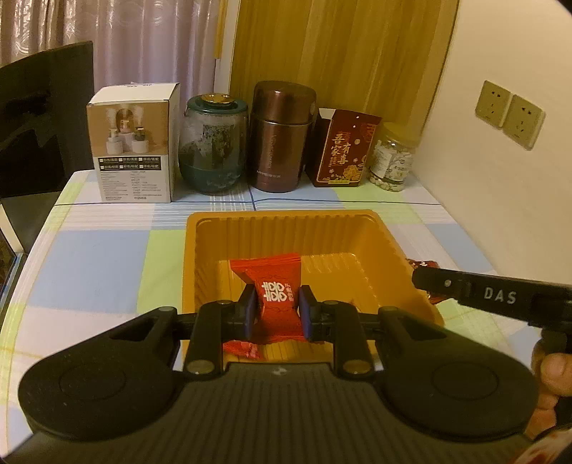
Now determine: the crumpled red wrapper near (241,348) or the red box near (345,150), which is farther from the camera?

the red box

What distance separates the checked tablecloth near (97,264) from the camera? Report lengths in centimetres.

30.6 cm

What's the depth of the orange tray near (372,228) in this frame? Report lengths in centimetres.

37.5 cm

pixel (391,80) or the white carton near (134,143) nearer to camera

the white carton near (134,143)

Could you figure out which of the bright red snack packet near (274,300) and the brown canister near (281,137) is farther away?

the brown canister

